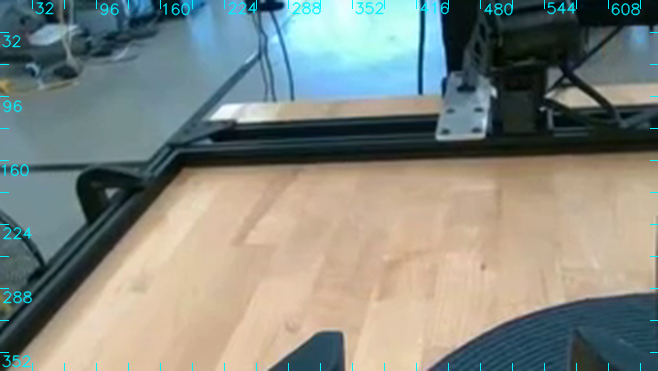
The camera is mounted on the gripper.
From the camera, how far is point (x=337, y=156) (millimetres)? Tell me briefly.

About 737 mm from the camera.

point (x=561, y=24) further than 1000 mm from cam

no

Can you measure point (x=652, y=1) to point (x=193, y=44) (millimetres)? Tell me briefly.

They're about 3895 mm apart.

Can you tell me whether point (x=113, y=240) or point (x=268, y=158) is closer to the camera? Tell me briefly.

Closer: point (x=113, y=240)

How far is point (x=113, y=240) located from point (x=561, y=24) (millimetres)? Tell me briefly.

Roughly 457 mm.

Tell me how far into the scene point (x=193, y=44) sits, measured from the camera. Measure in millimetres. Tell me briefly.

It's 4544 mm away.

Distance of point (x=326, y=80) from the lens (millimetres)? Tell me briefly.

It's roughly 3195 mm from the lens.

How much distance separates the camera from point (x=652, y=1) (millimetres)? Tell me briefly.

Its depth is about 920 mm.

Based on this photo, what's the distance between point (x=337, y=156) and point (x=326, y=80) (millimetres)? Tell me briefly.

I get 2497 mm.

